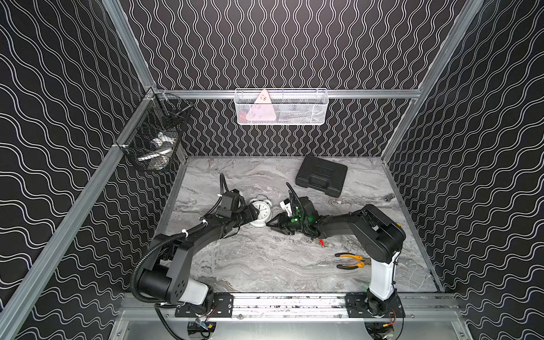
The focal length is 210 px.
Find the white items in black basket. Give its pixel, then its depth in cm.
(162, 145), 88.0 cm
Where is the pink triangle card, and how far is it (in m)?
(262, 109), 0.915 m
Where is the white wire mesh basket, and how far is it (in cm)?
(253, 106), 91.5 cm
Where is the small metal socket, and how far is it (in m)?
(392, 195), 1.032 m
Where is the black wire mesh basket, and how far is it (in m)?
(150, 142), 0.857 m
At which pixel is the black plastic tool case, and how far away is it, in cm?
(315, 173), 108.4 cm
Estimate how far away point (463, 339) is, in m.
0.70
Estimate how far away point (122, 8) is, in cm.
72.4
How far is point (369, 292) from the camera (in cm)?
67.3
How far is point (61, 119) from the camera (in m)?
0.55
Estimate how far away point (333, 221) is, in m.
0.66
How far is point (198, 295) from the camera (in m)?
0.62
